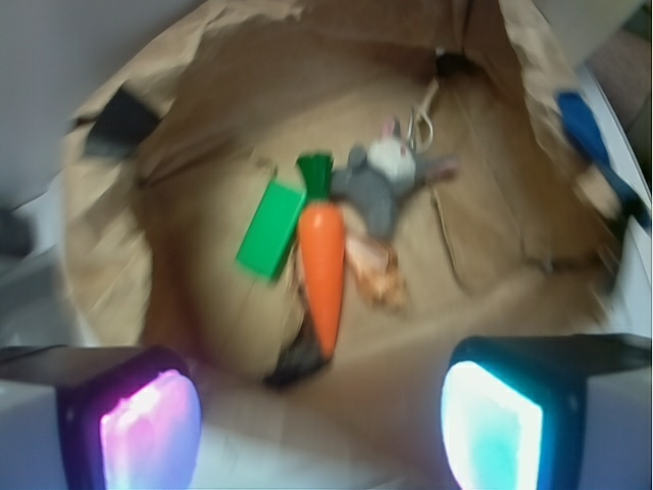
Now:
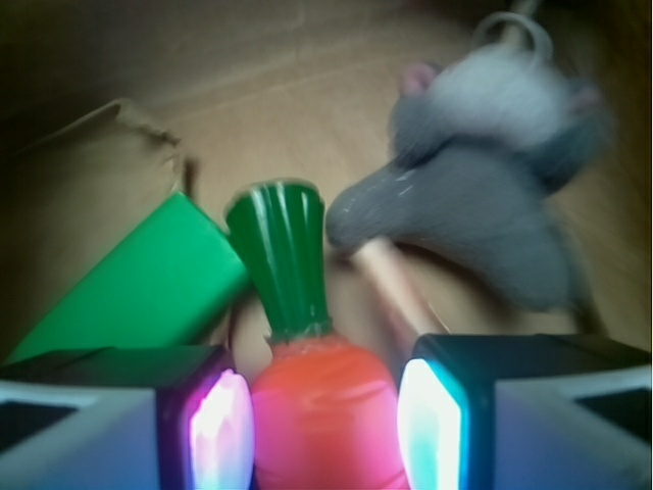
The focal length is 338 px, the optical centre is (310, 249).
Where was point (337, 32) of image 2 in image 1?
[342, 92]
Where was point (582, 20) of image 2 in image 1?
[477, 78]
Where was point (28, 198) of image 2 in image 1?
[204, 188]
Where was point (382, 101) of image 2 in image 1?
[364, 132]
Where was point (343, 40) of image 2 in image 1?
[346, 96]
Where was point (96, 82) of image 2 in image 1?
[228, 131]
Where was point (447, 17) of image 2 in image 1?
[404, 75]
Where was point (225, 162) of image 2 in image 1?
[291, 168]
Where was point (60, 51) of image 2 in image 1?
[213, 120]
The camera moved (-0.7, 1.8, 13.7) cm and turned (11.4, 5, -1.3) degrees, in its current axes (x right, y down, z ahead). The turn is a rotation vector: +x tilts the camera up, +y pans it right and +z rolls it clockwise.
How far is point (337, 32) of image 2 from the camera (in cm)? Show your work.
Match in image 1: (342, 92)
Lens distortion: too large to triangulate
Depth by eye ≈ 12.3 cm
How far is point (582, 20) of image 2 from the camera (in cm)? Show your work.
Match in image 1: (477, 78)
Lens distortion: too large to triangulate
Depth by eye ≈ 11.0 cm
